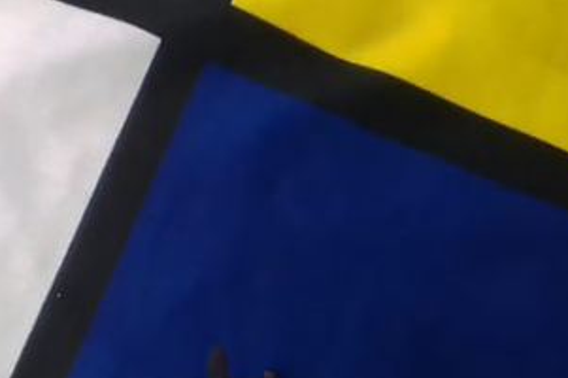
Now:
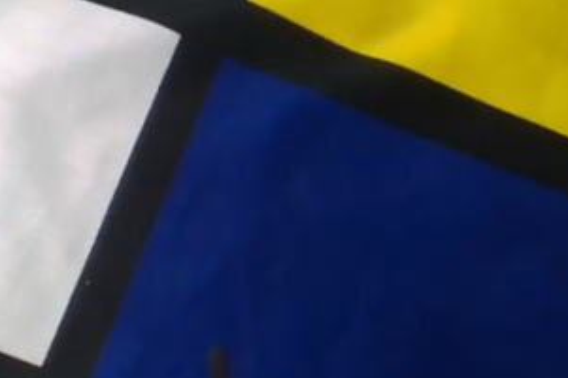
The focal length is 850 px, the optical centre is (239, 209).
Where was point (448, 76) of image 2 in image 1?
[439, 85]
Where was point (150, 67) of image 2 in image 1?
[128, 71]
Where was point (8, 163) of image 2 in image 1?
out of view
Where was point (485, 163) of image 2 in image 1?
[477, 175]
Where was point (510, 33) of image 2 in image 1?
[503, 41]
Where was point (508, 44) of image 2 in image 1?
[501, 53]
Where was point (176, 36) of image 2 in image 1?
[156, 40]
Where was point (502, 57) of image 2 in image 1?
[495, 66]
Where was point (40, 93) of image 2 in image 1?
[13, 97]
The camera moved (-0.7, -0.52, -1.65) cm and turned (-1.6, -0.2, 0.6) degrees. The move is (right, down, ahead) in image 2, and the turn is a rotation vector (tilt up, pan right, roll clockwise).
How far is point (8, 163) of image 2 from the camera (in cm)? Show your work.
In image 1: out of view, so can't triangulate
Estimated depth ≈ 36.9 cm
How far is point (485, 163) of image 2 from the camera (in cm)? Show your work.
In image 1: (477, 175)
Lens distortion: small
Corrected for the turn = (477, 175) rotated by (1.6, 0.2, -0.6) degrees = (480, 149)
Parallax in y = 149 − 163 = -14 px
Pixels from centre = 149 − 209 = -60 px
Depth = (focal length × move down − pixels from centre × move ahead) / parallax = (850 × (-0.52) − (-60) × (-1.65)) / (-14) = (-442 − 99) / (-14) = -541 / (-14) = 38.6 cm
